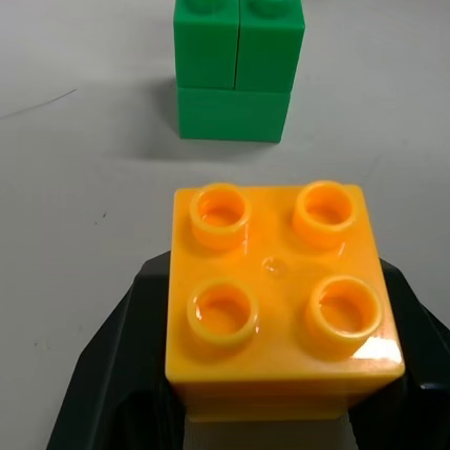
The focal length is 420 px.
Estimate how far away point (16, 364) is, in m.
0.090
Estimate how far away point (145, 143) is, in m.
0.127
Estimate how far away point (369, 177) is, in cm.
12.1
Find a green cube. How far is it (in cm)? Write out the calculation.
Position in the image: (208, 9)
Endpoints: (174, 37), (237, 37)
Size in pixels = 237 - 174 = 63 px
Physical size: about 1.5 cm
Distance from the camera = focal length * physical size / size in pixels = 420 * 1.5 / 63 = 10.0 cm
